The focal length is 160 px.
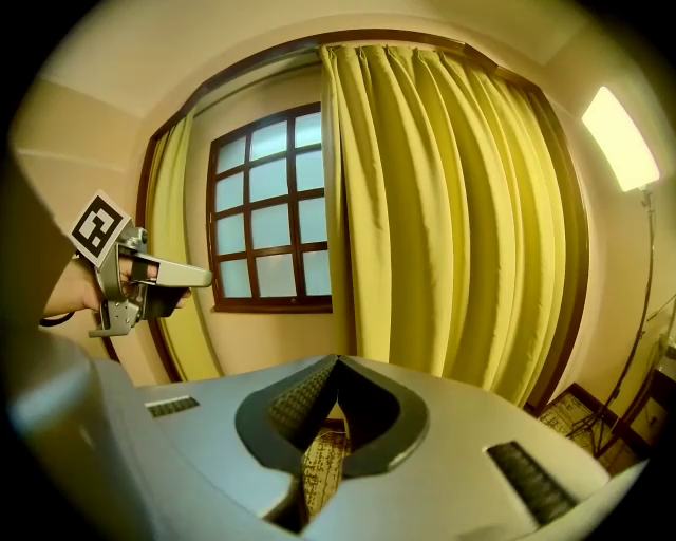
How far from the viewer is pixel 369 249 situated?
519 mm

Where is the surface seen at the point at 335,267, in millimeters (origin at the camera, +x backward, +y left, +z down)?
(-575, 19, -14)

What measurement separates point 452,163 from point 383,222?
0.404m

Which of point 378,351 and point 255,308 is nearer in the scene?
point 378,351

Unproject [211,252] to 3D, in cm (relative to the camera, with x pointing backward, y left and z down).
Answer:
(-80.9, 77.9, -12.0)

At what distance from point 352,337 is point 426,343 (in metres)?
0.287

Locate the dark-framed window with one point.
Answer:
[269, 211]

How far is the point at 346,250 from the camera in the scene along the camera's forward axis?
1.808 ft

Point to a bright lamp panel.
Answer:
(618,137)

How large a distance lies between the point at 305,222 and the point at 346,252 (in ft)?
1.035

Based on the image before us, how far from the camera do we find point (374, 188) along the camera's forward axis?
1.665ft

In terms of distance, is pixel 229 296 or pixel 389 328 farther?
pixel 229 296

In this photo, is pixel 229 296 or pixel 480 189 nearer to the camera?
pixel 480 189

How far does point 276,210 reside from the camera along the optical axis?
0.747 meters

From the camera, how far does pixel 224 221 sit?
2.597ft

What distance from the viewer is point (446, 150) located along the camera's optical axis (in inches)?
19.00

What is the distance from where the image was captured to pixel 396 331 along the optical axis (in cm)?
58.7

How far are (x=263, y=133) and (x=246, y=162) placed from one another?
0.654ft

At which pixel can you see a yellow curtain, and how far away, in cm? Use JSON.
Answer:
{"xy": [454, 211], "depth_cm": 52.3}

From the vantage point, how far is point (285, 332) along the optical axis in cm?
80.2
